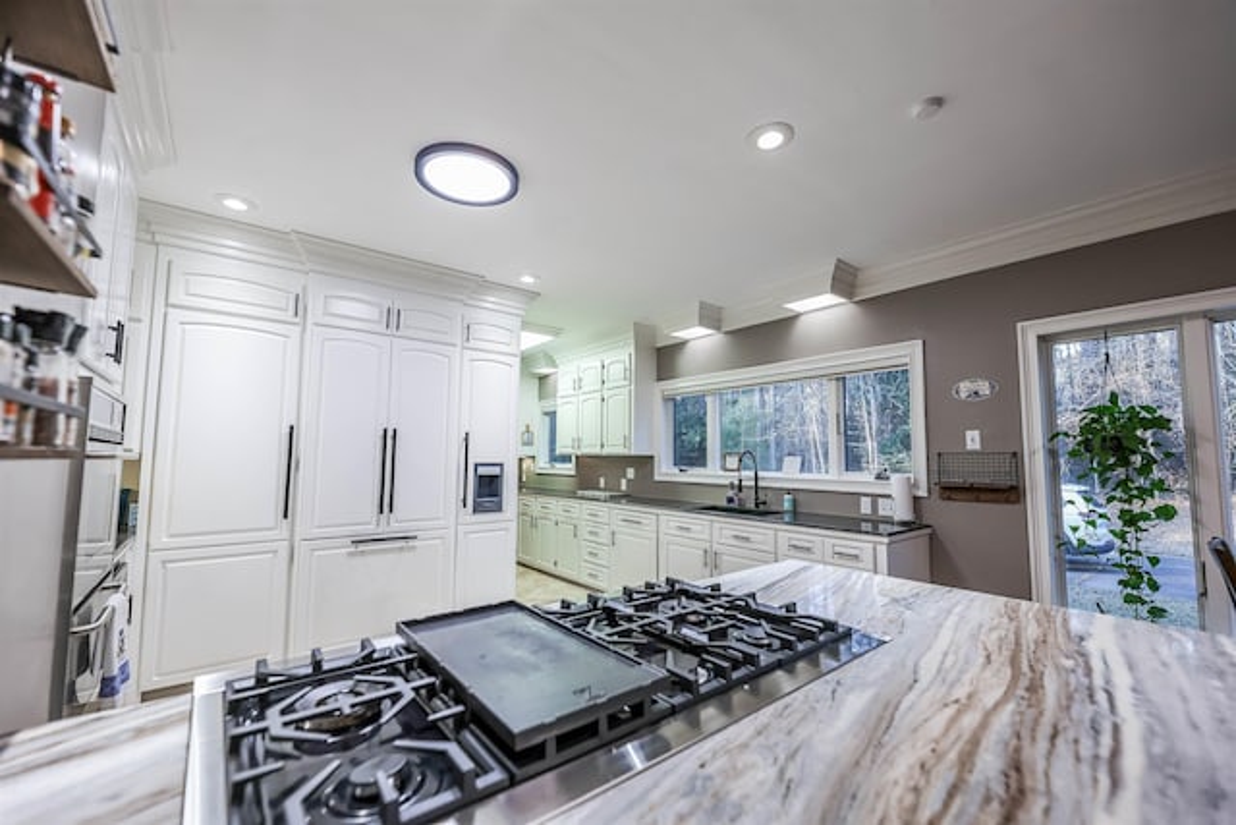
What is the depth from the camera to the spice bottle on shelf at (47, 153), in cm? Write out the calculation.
Opposite edges: (41, 73), (47, 222)
Actual size across the line of sight: about 16.2 cm
Apparent size = sqrt((47 - 41)^2 + (222 - 73)^2) = 149 px
Focal length: about 520 px
Distance from the camera = focal length * actual size / apparent size = 520 * 16.2 / 149 = 56.5 cm
